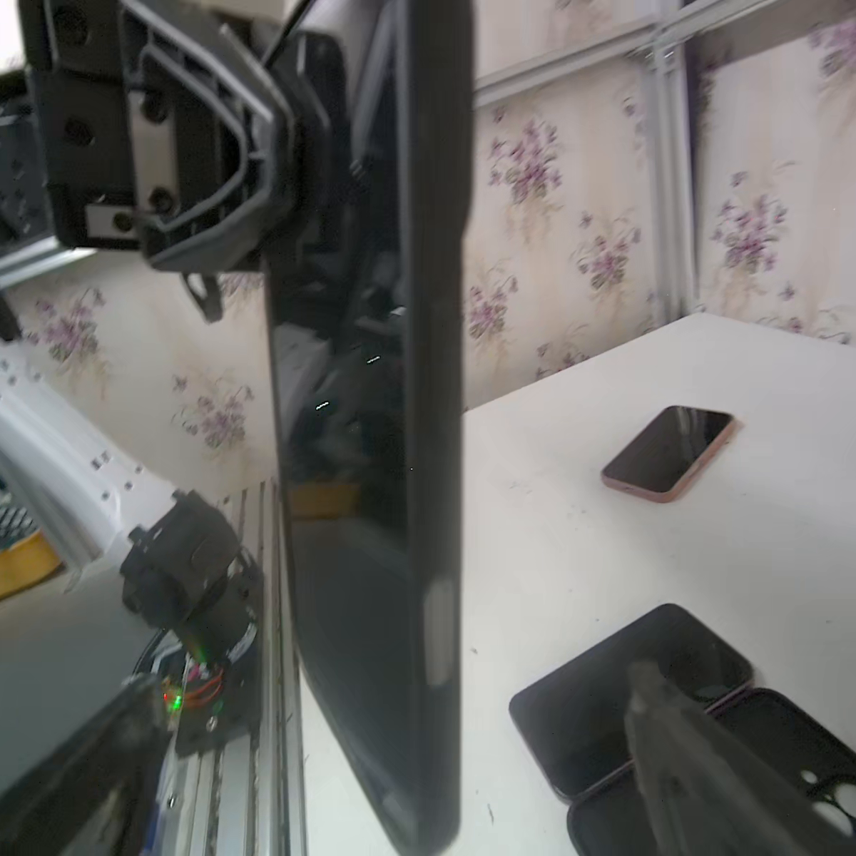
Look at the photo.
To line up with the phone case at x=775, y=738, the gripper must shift right.
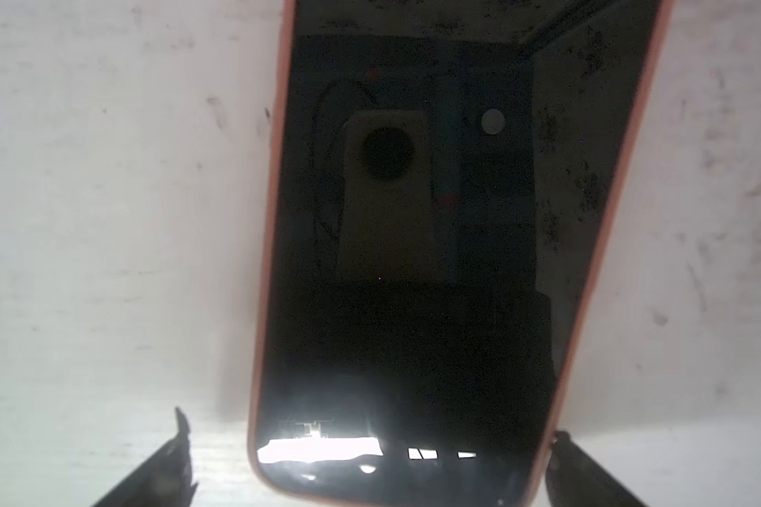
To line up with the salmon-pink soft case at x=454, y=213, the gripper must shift right.
